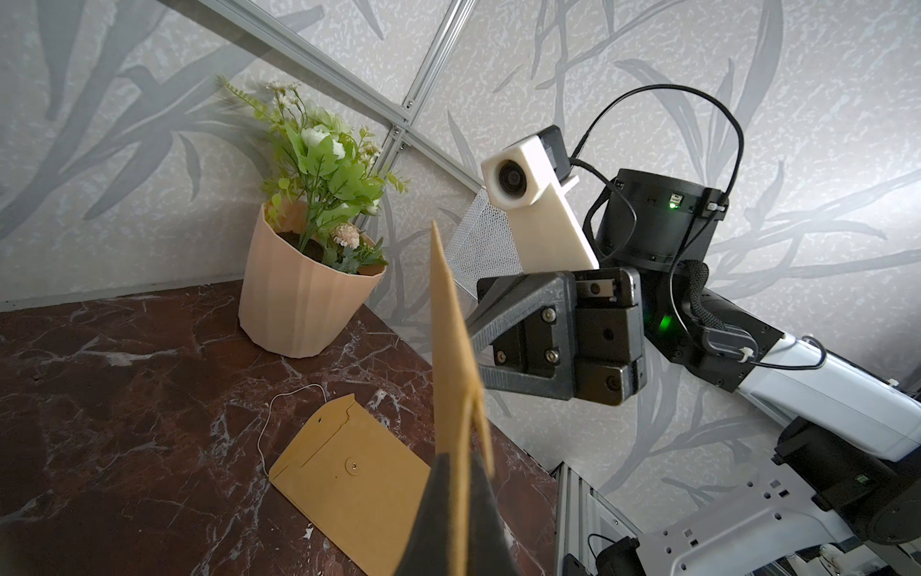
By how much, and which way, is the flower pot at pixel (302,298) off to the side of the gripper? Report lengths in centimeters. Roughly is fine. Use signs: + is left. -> 22
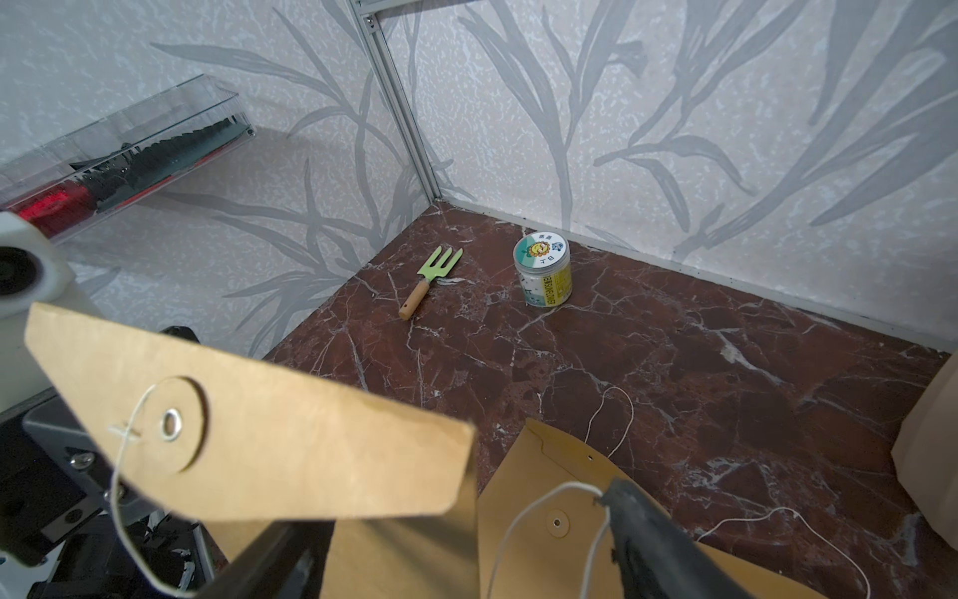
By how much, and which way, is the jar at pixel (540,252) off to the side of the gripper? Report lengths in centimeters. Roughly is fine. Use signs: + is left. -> -11
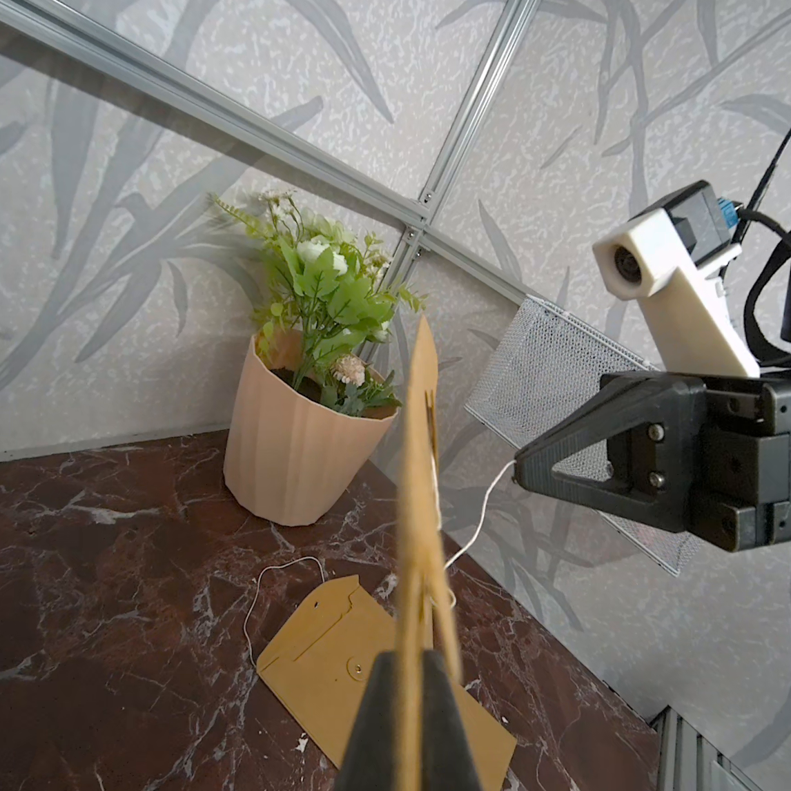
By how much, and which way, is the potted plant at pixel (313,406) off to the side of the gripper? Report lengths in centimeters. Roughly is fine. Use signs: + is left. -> 10
